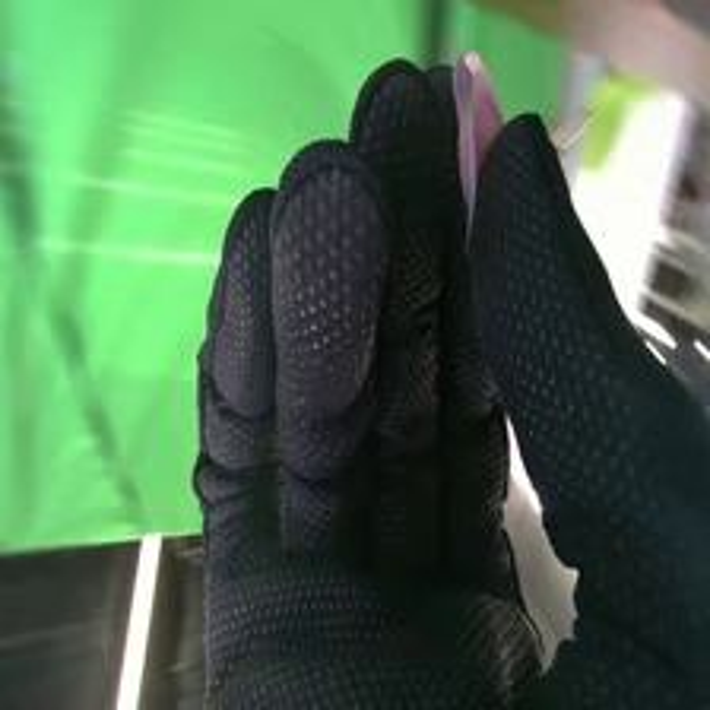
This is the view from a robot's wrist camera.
The surface at (131,438) is it farther from camera than the surface at (194,55)? Yes or no? Answer: Yes.
Is the surface at (4,255) further away from the camera than the surface at (502,77)? Yes or no? Answer: No.
How much deeper does the surface at (166,334) sit in the image than the surface at (30,255) (centimetres)? Answer: Approximately 18.7 cm.
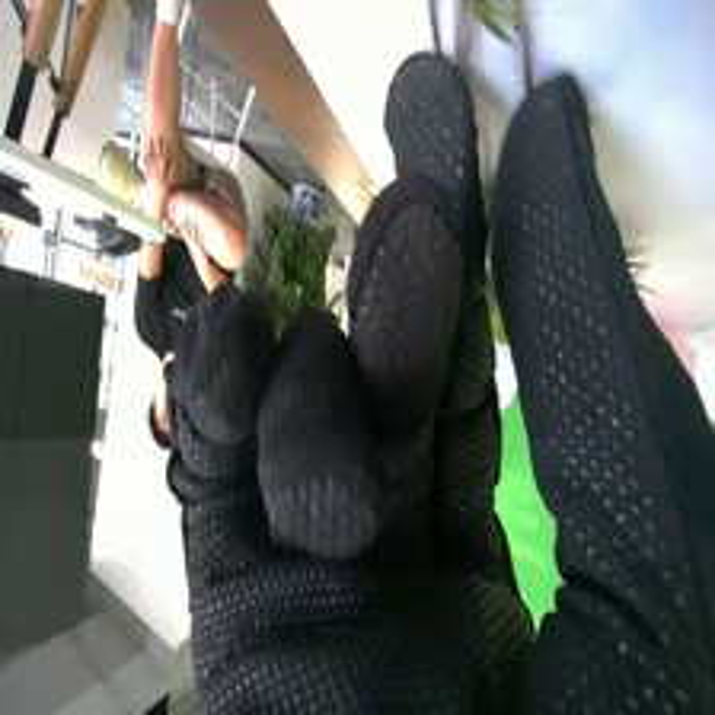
The surface at (221,65) is it farther from camera than the surface at (81,327)? Yes or no? Answer: Yes.
Is the surface at (62,419) further away from the camera than the surface at (260,221)? Yes or no? Answer: No.
How much deeper does the surface at (43,486) sit in the image than the surface at (62,183) (centimetres)? Answer: Approximately 14.9 cm.
